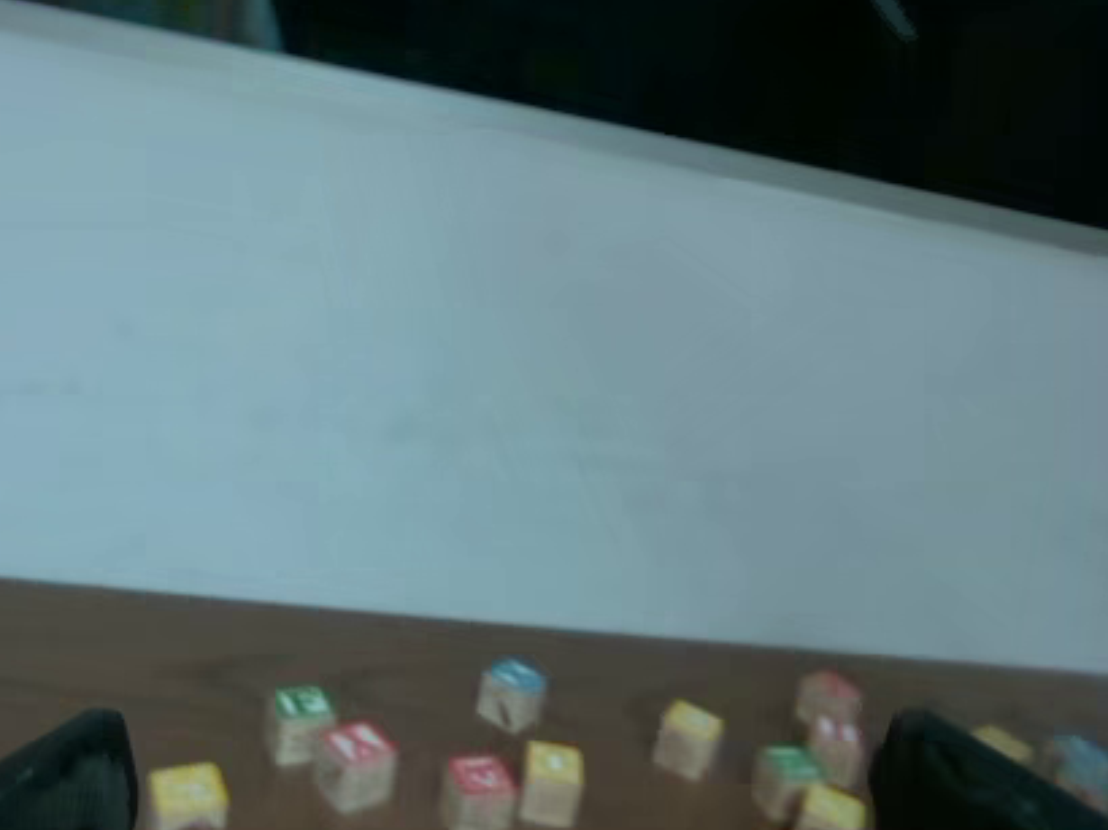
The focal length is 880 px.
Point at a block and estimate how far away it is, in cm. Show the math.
Pixel: (187, 790)
Opposite edges: (152, 815), (225, 815)
Size in the image = 225 − 152 = 73 px
Actual size ≈ 3.2 cm
Distance from the camera = focal length × actual size ÷ size in the image = 880 × 3.2 ÷ 73 = 38.6 cm
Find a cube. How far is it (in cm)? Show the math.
Pixel: (555, 774)
Opposite edges: (547, 825), (558, 745)
Size in the image = √((558 − 547)² + (825 − 745)²) = 81 px
Actual size ≈ 4.2 cm
Distance from the camera = focal length × actual size ÷ size in the image = 880 × 4.2 ÷ 81 = 45.6 cm
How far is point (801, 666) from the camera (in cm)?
71.6
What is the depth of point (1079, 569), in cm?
77.0
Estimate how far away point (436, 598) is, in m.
0.674
